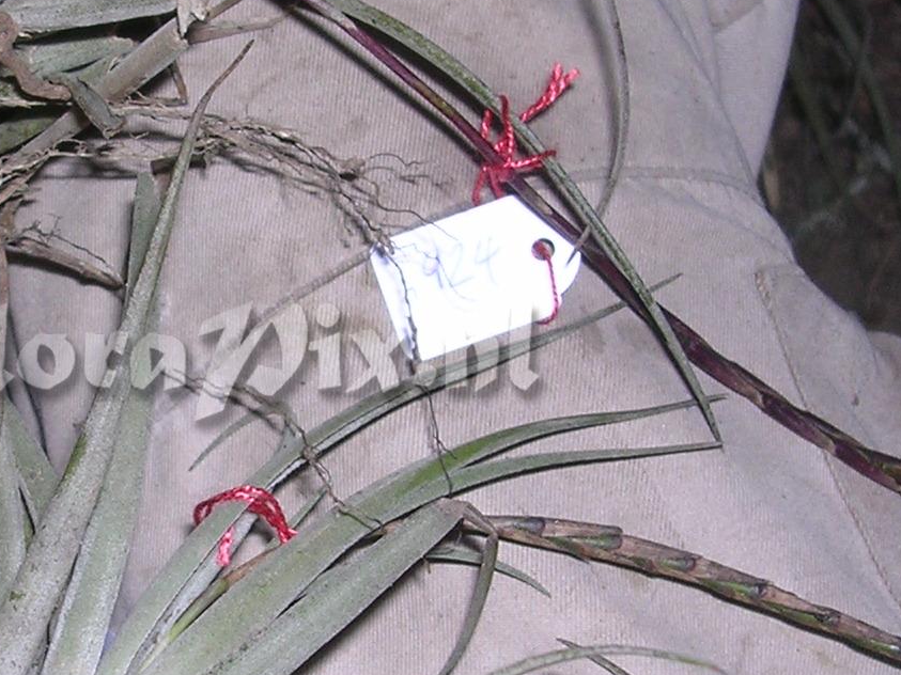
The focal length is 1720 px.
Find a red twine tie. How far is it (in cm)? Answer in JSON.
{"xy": [503, 138], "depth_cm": 32.2}
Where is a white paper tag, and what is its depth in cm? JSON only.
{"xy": [474, 278], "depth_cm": 32.2}
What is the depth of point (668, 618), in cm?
31.6
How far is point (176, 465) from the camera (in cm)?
32.2
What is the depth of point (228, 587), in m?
0.26
